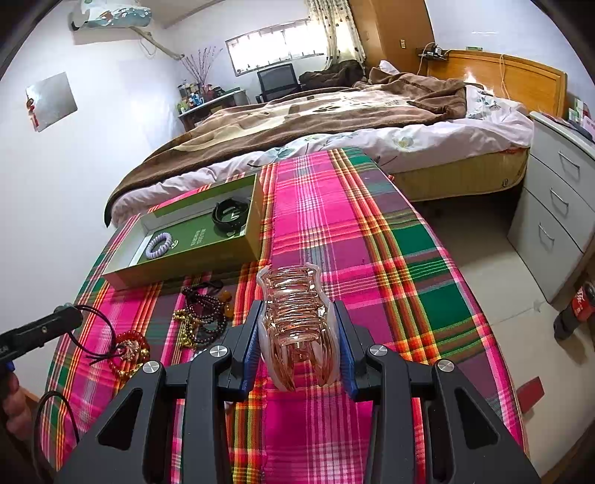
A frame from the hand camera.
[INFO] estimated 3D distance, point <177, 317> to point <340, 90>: 200.7 cm
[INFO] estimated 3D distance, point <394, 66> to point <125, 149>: 237.4 cm
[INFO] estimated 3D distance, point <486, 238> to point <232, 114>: 151.1 cm
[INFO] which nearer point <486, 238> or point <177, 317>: point <177, 317>
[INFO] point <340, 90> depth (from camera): 155.4 cm
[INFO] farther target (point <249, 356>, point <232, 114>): point <232, 114>
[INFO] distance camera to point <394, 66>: 134.9 cm
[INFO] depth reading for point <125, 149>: 135.6 cm
